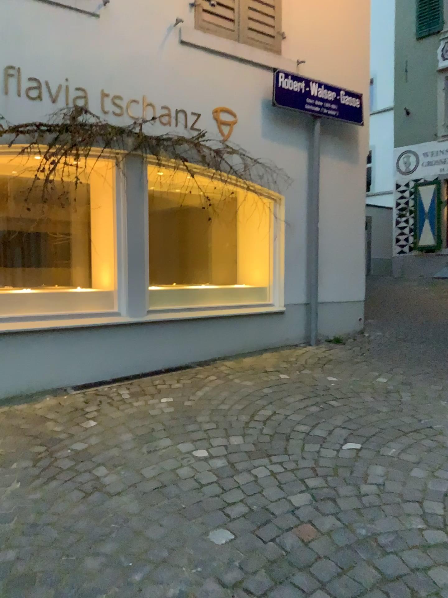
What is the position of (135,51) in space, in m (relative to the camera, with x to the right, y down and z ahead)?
(-0.71, -1.95, 4.00)

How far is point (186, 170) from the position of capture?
13.8 feet

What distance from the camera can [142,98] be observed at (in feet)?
13.3

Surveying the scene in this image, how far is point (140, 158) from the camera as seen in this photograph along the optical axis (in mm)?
4094

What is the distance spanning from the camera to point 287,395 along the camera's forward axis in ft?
11.6

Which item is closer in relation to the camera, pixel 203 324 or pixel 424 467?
pixel 424 467

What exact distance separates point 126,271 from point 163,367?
2.87 ft

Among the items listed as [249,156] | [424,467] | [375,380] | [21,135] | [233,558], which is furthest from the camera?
[249,156]

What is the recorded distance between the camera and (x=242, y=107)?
469 cm

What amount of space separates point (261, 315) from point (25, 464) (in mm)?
2803

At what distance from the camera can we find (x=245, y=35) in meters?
4.63

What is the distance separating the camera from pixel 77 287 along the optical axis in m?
4.03

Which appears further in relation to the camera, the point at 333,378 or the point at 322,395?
the point at 333,378

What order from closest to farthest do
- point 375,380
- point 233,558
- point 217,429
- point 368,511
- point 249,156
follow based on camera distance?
point 233,558, point 368,511, point 217,429, point 375,380, point 249,156

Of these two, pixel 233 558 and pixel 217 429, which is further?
pixel 217 429

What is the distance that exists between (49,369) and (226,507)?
81.7 inches

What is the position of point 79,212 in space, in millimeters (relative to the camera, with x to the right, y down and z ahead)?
(-1111, -617, 3828)

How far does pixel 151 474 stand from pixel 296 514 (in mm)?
757

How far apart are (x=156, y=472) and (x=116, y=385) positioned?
1.35 metres

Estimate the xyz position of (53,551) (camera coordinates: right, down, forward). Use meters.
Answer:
(-0.65, 0.99, 1.90)

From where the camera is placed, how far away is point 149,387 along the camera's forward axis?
3.68 m

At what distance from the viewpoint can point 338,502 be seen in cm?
218

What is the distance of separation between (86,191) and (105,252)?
1.71ft
